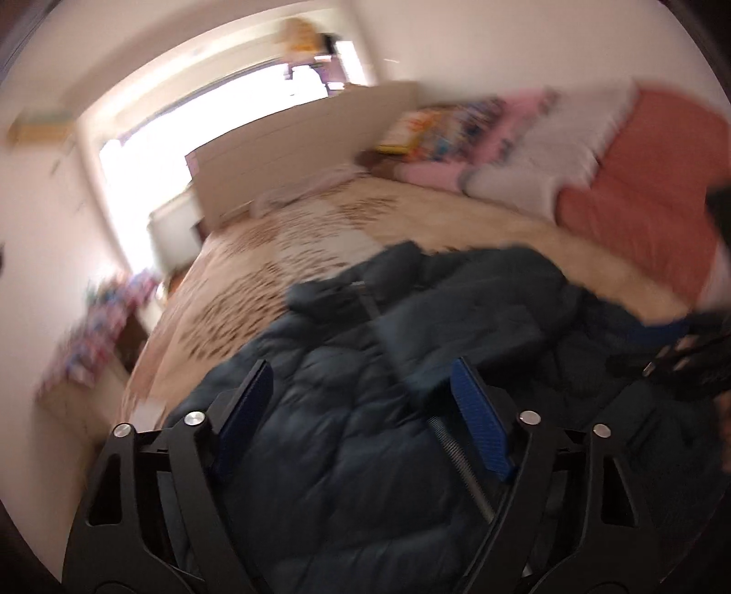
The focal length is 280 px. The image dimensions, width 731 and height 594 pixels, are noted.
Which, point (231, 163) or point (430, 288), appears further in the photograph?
point (231, 163)

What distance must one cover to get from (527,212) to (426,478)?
0.588 m

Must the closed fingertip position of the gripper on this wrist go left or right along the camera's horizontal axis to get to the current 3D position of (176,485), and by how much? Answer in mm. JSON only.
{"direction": "left", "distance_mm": 43}

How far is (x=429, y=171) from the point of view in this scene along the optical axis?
2.957 ft

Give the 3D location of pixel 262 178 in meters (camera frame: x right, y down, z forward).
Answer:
(-0.639, -0.732, 1.621)

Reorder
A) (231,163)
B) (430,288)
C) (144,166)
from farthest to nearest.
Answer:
(144,166), (231,163), (430,288)

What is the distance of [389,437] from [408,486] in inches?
1.70

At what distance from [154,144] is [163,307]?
2133 mm

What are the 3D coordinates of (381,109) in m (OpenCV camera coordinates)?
(0.144, -1.281, 1.652)

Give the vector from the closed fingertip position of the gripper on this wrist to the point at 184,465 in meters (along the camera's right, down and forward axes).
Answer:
(-0.045, 0.009, -0.081)

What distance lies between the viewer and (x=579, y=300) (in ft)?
0.779

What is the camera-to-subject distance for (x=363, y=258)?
54.3 centimetres

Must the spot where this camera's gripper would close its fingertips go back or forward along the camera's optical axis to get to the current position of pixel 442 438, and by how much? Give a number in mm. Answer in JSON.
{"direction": "forward", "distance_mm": 42}

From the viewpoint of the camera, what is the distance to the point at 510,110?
0.762 m

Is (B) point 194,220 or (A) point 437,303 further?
(B) point 194,220

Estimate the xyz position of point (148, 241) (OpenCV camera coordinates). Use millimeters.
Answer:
(-2444, -580, 2476)

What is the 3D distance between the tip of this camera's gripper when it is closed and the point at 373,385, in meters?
0.131

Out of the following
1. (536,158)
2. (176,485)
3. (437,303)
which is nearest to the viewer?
(176,485)

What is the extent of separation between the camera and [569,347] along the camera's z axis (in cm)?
19.8

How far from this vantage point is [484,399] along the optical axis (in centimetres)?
8.0

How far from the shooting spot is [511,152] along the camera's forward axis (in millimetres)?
673

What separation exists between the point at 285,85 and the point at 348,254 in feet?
9.772

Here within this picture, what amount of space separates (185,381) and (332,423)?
29.3 cm

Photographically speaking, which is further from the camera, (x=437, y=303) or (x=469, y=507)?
(x=437, y=303)

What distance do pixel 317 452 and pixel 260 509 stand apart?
0.226 ft

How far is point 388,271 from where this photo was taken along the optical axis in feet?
1.359

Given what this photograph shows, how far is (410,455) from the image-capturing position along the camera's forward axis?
0.167 metres
